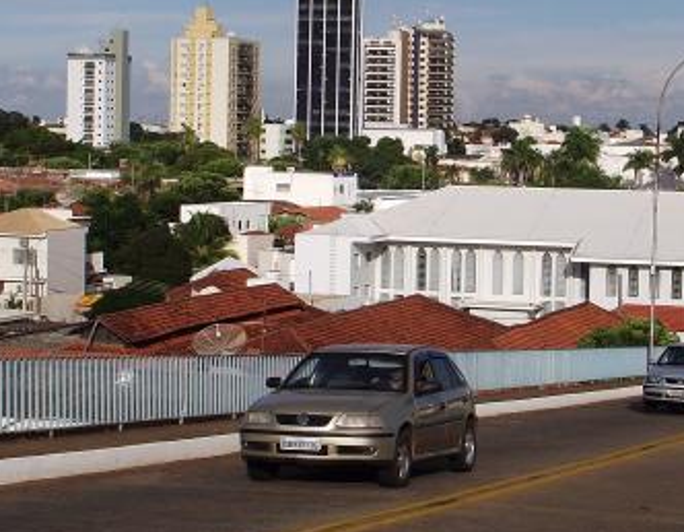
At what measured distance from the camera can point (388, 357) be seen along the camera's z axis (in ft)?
61.2

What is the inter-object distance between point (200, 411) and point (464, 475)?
5.62 meters

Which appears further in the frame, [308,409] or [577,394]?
[577,394]

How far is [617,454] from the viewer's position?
23.1 metres

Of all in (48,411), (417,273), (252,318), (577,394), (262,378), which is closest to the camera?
(48,411)

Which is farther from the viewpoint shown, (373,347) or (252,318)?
(252,318)

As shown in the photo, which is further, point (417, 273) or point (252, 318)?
point (417, 273)

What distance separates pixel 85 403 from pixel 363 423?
5311 mm

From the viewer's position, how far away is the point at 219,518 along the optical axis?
1493cm

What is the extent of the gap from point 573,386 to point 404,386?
75.0 feet

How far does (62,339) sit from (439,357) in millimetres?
37990

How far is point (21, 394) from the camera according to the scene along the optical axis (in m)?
19.9

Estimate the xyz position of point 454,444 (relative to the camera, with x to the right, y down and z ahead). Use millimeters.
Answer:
(1314, 2082, 19413)

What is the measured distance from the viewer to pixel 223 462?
2040 cm

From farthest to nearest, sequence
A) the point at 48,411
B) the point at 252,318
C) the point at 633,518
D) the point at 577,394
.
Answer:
the point at 252,318, the point at 577,394, the point at 48,411, the point at 633,518

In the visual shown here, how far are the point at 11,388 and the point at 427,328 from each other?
3428 centimetres

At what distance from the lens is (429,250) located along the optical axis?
77637 mm

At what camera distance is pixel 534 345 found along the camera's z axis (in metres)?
55.7

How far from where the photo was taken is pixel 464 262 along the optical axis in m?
77.0

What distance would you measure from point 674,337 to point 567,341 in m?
3.66

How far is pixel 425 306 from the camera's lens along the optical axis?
55870 millimetres

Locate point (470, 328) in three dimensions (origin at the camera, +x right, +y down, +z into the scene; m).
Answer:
(4.35, 2.12, 55.99)

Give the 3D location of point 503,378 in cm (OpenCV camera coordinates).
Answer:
(358, 249, 3672)
